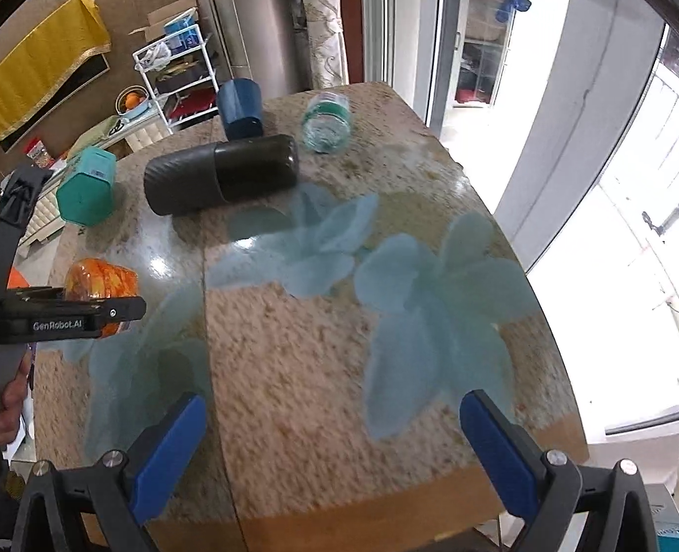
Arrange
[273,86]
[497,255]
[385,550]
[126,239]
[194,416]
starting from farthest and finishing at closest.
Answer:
[273,86] > [126,239] > [497,255] > [385,550] > [194,416]

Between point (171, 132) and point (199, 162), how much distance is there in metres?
1.41

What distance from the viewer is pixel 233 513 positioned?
7.20 inches

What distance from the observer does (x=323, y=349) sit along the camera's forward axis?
25.3 cm

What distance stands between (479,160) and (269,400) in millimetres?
1644

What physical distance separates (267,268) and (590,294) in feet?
2.06

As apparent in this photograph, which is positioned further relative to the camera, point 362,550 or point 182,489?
point 182,489

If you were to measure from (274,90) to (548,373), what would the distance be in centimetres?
156.4

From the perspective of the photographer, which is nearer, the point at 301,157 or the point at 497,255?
the point at 497,255

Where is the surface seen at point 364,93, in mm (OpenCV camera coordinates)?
(45, -326, 468)

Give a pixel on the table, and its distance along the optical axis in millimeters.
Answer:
[313,365], 246 millimeters

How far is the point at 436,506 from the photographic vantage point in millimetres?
179

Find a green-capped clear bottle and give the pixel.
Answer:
(327, 119)

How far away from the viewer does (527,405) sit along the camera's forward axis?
8.39 inches

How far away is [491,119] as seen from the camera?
1530 millimetres

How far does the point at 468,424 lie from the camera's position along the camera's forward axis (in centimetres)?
10.0

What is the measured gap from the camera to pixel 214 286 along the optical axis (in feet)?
0.96

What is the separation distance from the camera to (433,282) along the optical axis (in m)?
0.28

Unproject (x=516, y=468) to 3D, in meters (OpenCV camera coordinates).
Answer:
(0.052, 0.054, 0.063)
